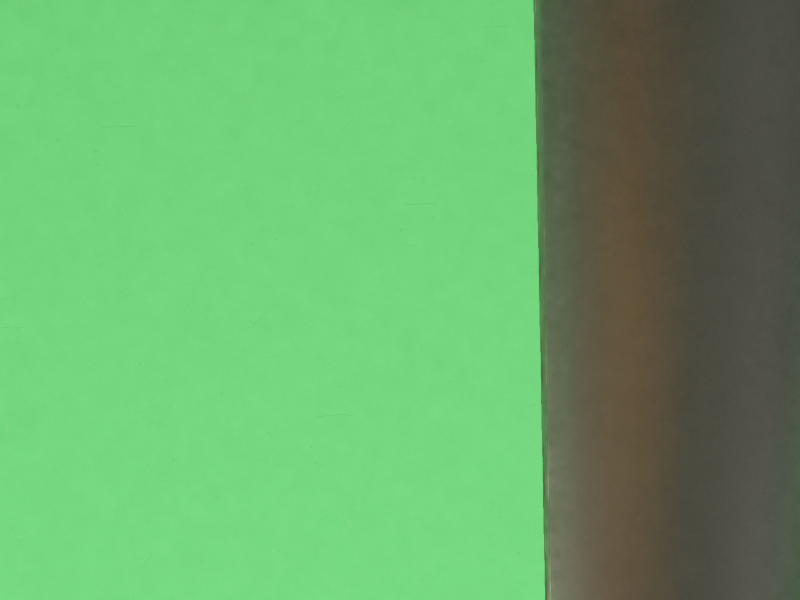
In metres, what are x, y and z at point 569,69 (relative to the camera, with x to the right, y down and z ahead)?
(0.040, -0.054, 0.623)

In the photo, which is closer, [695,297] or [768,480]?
[695,297]

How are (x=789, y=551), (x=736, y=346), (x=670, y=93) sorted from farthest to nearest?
(x=789, y=551) > (x=736, y=346) > (x=670, y=93)

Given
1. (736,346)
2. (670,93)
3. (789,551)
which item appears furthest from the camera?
(789,551)

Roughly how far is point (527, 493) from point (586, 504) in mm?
1572

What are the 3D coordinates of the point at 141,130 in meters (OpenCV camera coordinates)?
(-0.250, -0.164, 2.574)

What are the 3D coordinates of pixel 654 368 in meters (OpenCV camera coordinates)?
(0.063, 0.017, 0.664)

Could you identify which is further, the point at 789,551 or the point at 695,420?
the point at 789,551

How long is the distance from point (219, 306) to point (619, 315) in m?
1.76

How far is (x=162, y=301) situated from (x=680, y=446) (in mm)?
1744

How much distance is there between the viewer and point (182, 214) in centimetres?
249.0

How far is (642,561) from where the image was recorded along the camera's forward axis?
708 millimetres

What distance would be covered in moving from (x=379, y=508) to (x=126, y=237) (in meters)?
0.40

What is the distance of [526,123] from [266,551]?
2.098ft

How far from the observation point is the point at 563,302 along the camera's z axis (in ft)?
2.21

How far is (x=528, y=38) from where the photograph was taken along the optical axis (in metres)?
2.75

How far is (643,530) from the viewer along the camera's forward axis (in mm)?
701

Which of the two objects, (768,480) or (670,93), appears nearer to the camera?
(670,93)

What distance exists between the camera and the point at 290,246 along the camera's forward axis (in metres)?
2.47

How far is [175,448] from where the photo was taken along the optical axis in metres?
2.27

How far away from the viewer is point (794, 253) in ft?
2.13

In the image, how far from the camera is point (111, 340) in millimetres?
2356

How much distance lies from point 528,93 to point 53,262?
54.5cm
